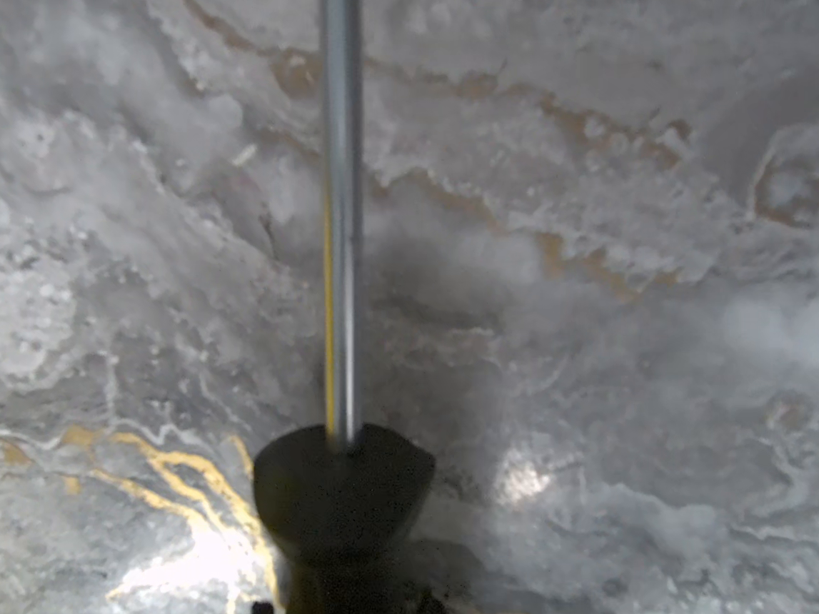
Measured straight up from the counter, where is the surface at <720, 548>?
0 cm
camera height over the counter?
9 cm
